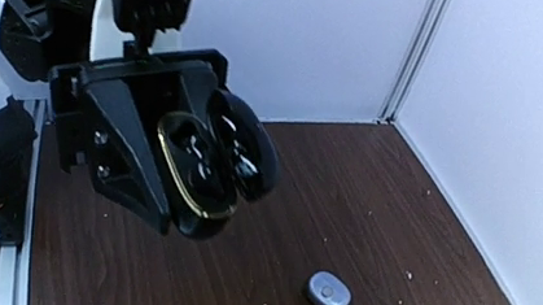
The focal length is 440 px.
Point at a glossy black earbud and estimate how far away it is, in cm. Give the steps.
Pixel: (245, 143)
Edges: (223, 150), (266, 132)
Size in pixels = √((266 - 223)² + (150 - 132)²) = 47 px
True size ≈ 1.9 cm
Depth = focal length · true size / size in pixels = 440 · 1.9 / 47 = 17.8 cm
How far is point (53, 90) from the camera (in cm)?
21.8
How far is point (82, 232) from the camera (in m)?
0.56
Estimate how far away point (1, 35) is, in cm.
31.2
